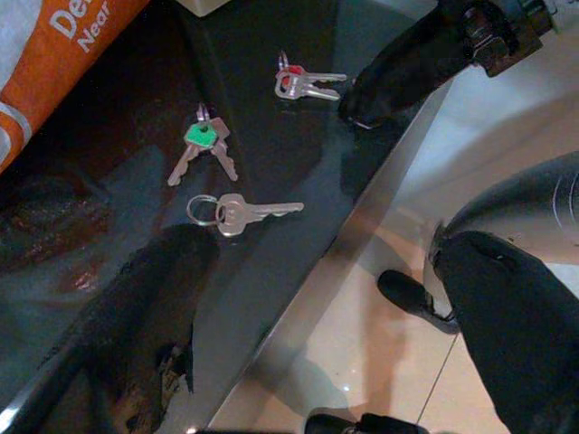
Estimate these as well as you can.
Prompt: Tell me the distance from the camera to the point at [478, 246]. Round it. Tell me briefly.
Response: I'd say 9 centimeters.

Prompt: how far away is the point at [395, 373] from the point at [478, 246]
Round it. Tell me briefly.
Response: Looks like 70 centimeters.

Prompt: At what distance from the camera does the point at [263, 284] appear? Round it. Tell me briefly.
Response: Estimated at 22 centimeters.

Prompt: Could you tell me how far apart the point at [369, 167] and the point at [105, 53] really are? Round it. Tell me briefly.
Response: approx 23 centimeters

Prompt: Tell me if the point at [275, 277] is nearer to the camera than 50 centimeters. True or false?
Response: True

